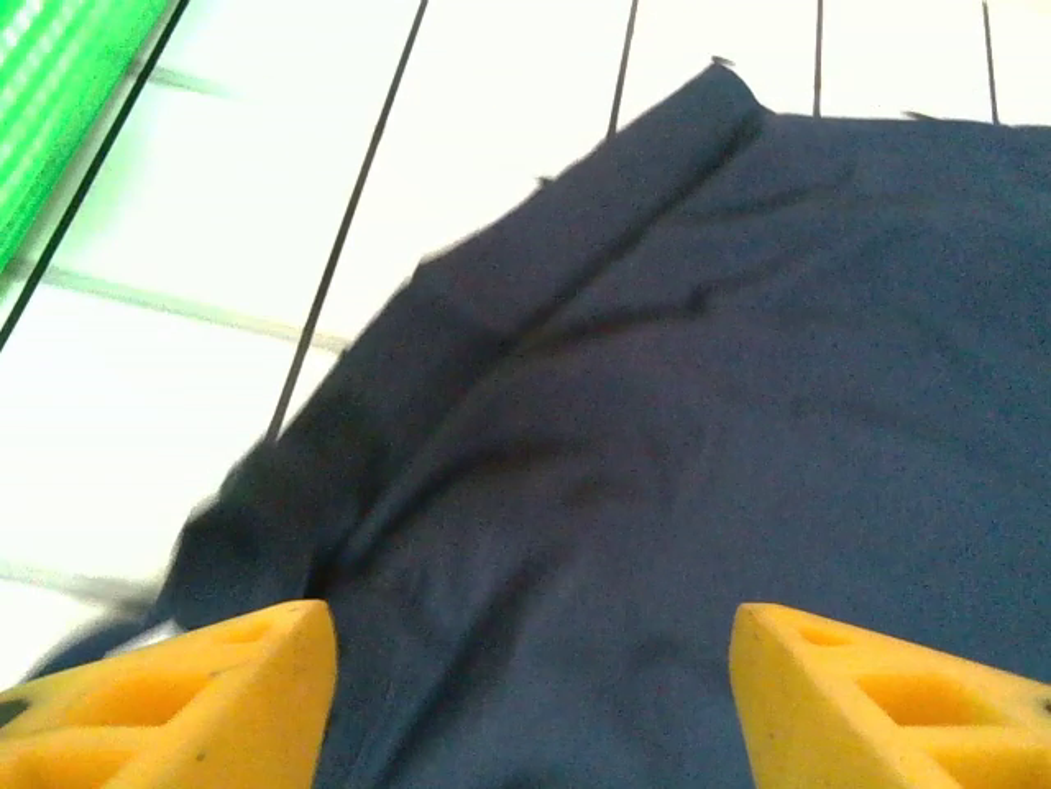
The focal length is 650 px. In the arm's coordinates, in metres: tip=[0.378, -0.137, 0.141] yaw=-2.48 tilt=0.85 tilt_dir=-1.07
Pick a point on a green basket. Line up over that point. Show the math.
Green basket: at (68, 50)
Going straight down, the gripper lands at: (456, 643)
Gap right in the picture ≈ -0.141 m
Gap up in the picture ≈ 0.182 m
Picture right, in the arm's axes = (cos(yaw), sin(yaw)) = (cos(-2.48), sin(-2.48)) = (-0.789, -0.614)
Picture up, in the arm's axes = (-sin(yaw), cos(yaw)) = (0.614, -0.789)
Move = gap right × picture right + gap up × picture up = -0.141 × (-0.789, -0.614) + 0.182 × (0.614, -0.789) = (0.223, -0.057) m
Target = tip + move = (0.378, -0.137) + (0.223, -0.057) = (0.601, -0.194) m
Length of the move = √(0.223² + (-0.057)²) = 0.230 m
Lined up before moving (within 0.02 m)? 0.230 ≥ 0.02, so no
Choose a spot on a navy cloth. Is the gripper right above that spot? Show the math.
Navy cloth: at (739, 369)
Going straight down, the gripper lands at: (456, 643)
Gap right in the picture ≈ 0.110 m
Gap up in the picture ≈ 0.106 m
Picture right, in the arm's axes = (cos(yaw), sin(yaw)) = (cos(-2.48), sin(-2.48)) = (-0.789, -0.614)
Picture up, in the arm's axes = (-sin(yaw), cos(yaw)) = (0.614, -0.789)
Move = gap right × picture right + gap up × picture up = 0.110 × (-0.789, -0.614) + 0.106 × (0.614, -0.789) = (-0.022, -0.151) m
Target = tip + move = (0.378, -0.137) + (-0.022, -0.151) = (0.356, -0.288) m
Length of the move = √((-0.022)² + (-0.151)²) = 0.153 m
Lined up (within 0.02 m)? 0.153 ≥ 0.02, so no
